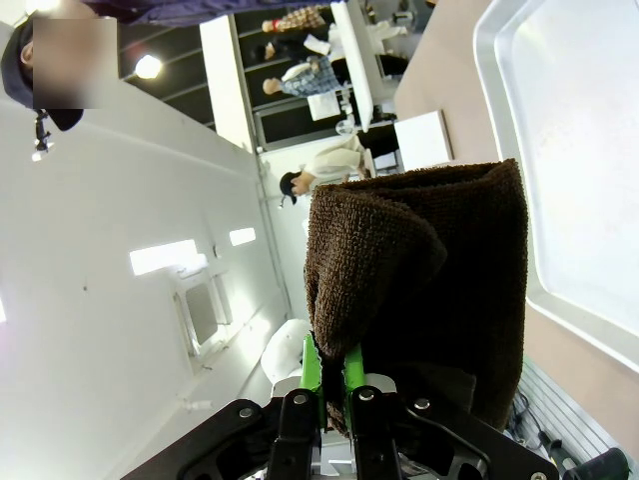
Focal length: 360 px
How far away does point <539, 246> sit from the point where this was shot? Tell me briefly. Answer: Around 0.403 m.
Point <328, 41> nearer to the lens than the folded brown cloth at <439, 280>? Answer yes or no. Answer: No
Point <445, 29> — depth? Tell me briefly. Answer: The camera is 0.528 m from point <445, 29>.
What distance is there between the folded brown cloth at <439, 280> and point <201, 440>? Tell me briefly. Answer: approx 0.096 m
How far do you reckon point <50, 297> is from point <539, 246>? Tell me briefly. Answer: It comes to 2.057 m.
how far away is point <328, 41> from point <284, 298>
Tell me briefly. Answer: I get 3.896 m.
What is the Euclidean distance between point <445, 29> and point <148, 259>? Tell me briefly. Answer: Roughly 2.614 m in a straight line.
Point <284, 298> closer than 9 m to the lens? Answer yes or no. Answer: Yes
